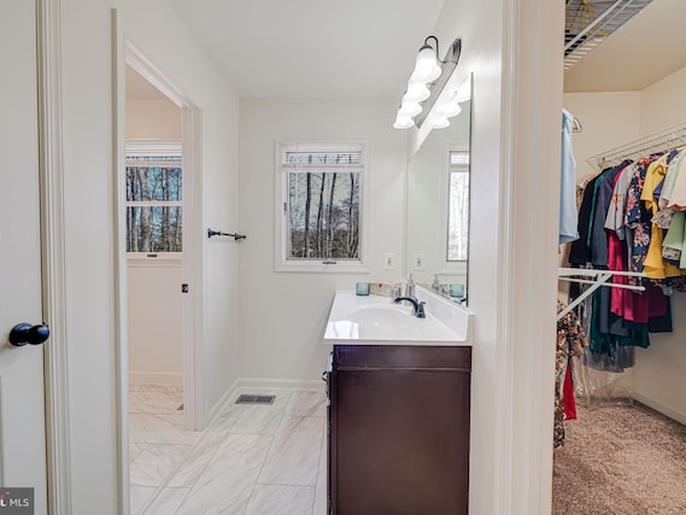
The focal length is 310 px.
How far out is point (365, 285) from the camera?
7.98 feet

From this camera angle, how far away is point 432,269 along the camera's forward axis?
1900 millimetres

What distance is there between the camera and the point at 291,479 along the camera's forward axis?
1646 mm

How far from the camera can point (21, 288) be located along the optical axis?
832mm

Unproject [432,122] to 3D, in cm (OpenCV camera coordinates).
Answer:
(51, -77, 180)

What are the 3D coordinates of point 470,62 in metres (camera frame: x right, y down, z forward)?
(0.52, -0.79, 1.29)

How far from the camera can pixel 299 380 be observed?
2659 millimetres

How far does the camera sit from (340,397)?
4.06ft

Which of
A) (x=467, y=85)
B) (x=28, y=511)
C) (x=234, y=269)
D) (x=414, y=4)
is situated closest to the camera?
(x=28, y=511)

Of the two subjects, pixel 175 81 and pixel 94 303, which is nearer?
pixel 94 303

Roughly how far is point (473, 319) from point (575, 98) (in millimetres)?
2230

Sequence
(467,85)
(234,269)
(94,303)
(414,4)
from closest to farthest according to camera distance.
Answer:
(94,303)
(467,85)
(414,4)
(234,269)

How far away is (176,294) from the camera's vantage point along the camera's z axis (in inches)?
103

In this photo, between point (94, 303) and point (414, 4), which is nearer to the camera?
point (94, 303)

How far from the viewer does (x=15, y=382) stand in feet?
2.66

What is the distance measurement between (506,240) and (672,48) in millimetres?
2098

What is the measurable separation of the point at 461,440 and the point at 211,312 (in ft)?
5.42

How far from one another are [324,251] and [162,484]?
1.83m

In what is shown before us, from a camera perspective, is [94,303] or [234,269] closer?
[94,303]

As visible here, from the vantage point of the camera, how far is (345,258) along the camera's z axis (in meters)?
2.71

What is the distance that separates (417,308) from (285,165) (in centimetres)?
166

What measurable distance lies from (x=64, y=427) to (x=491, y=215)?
4.97ft

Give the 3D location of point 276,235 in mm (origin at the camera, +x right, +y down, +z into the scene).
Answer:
(-561, -183, 2643)
